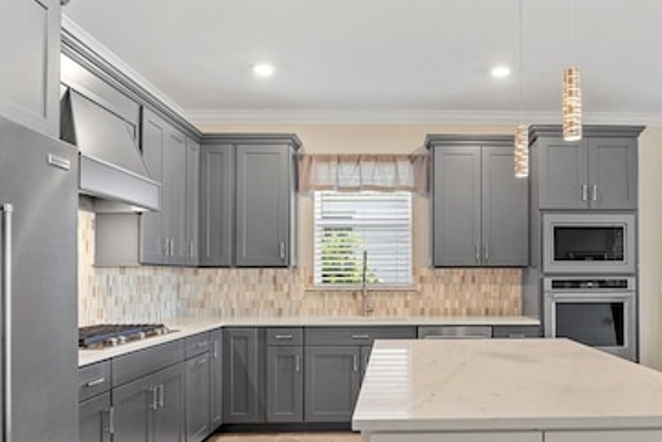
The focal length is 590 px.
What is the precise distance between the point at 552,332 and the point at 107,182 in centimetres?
329

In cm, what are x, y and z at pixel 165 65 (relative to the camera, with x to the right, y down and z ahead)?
(-111, -106, 435)

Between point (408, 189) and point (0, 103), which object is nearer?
point (0, 103)

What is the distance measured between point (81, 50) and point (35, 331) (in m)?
1.80

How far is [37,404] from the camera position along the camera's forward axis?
2113 millimetres

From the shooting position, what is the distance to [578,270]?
14.6ft

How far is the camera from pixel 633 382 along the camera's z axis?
1.78 meters

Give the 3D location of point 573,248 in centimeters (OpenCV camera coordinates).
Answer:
(196, 22, 451)

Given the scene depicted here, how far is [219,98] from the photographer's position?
5068 mm

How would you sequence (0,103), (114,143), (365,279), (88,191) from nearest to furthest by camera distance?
(0,103) → (88,191) → (114,143) → (365,279)

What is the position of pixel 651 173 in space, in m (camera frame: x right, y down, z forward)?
(2.94, -0.44, 5.08)

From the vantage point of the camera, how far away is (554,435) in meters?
1.42

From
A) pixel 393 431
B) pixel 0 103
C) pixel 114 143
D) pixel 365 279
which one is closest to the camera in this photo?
pixel 393 431

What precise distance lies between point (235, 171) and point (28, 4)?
2675mm

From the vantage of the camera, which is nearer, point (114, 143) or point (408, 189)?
point (114, 143)

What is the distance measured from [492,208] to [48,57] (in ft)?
11.1

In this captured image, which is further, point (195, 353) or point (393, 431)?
point (195, 353)

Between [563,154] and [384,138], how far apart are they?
1590mm

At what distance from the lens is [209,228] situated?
503 centimetres

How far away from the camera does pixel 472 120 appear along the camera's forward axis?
17.1ft

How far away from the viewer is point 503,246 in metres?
4.79

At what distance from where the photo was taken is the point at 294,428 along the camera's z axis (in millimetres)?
4623

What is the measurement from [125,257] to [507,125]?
3302mm
